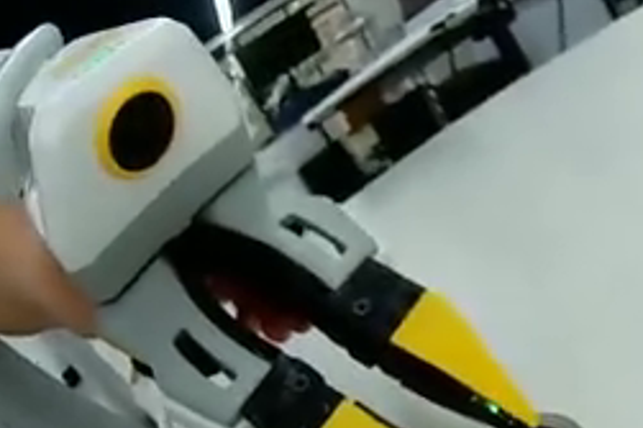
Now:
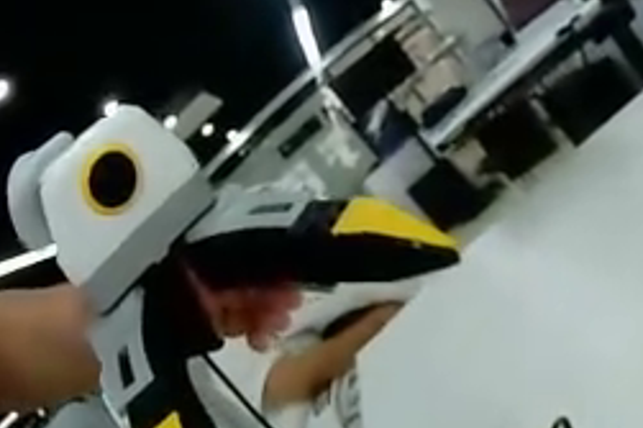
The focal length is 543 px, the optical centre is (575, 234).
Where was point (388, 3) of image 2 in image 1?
out of view
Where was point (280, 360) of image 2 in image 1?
hidden
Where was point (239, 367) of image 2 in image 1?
hidden
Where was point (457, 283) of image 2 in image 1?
hidden
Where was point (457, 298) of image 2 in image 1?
hidden
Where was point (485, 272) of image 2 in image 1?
hidden
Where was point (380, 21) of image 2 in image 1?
out of view
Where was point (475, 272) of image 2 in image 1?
hidden
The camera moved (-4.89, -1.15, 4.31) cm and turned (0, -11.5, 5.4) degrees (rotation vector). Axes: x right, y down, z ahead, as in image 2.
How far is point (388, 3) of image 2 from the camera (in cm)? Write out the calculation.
Match in image 1: out of view, so can't triangulate
Depth ≈ 423.6 cm
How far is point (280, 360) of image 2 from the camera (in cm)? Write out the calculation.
Match in image 1: hidden, so can't triangulate
Depth ≈ 84.2 cm
